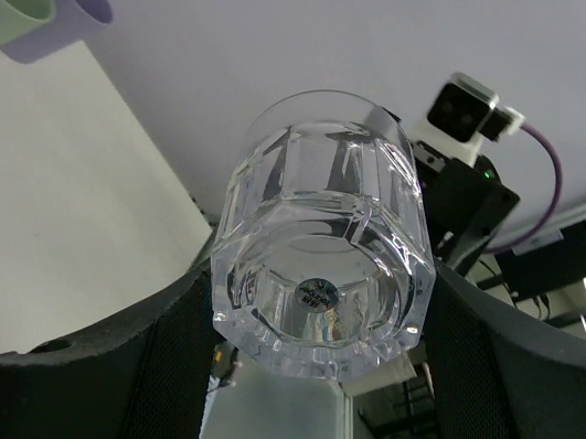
[INFO] the point at (525, 207) depth value: 83.9 cm.
[INFO] farther target (the point at (245, 226), the point at (104, 328)): The point at (245, 226).
[INFO] the point at (105, 275) depth: 55.8 cm.
[INFO] the point at (104, 328) / the point at (525, 207) distance: 90.6 cm.
[INFO] the point at (275, 149) camera depth: 14.1 cm.
[INFO] the point at (359, 314) range from camera: 12.0 cm.
